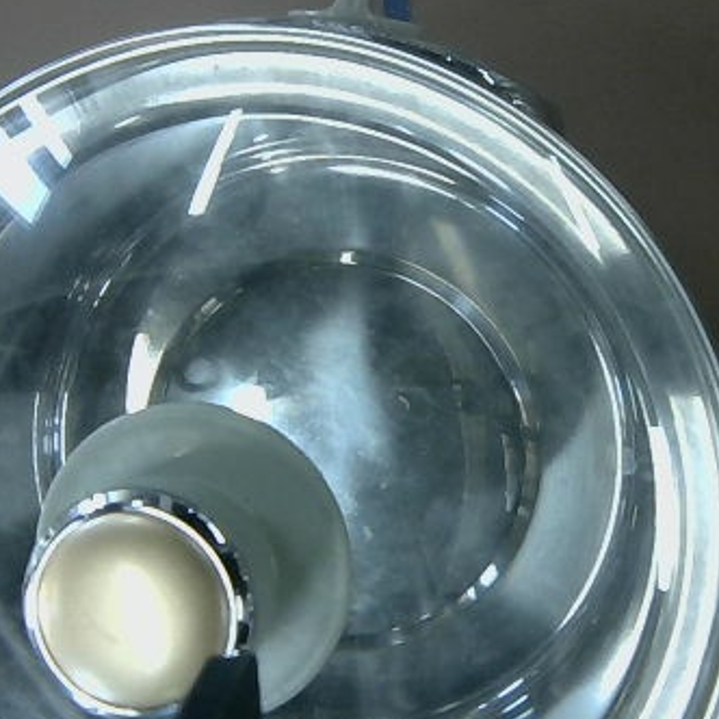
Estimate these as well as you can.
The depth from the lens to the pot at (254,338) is 0.327 meters.
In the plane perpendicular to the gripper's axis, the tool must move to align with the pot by 0.087 meters to the left and 0.031 meters up.
